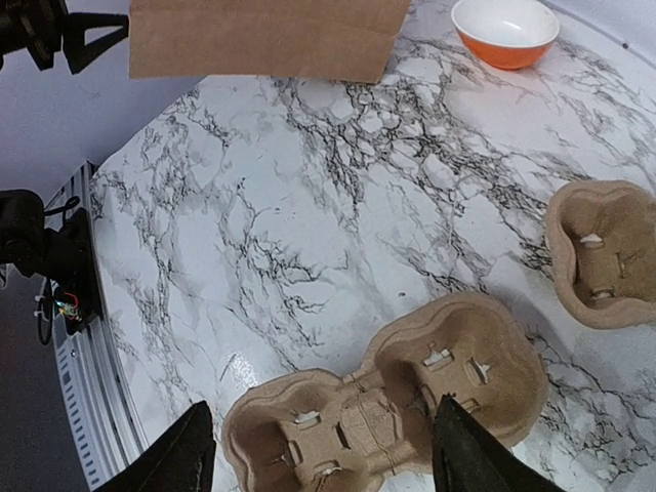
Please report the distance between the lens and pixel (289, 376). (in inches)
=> 9in
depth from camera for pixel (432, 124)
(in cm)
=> 32cm
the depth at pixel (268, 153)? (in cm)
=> 37cm
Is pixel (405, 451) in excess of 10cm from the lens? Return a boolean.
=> true
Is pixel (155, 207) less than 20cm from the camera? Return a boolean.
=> false
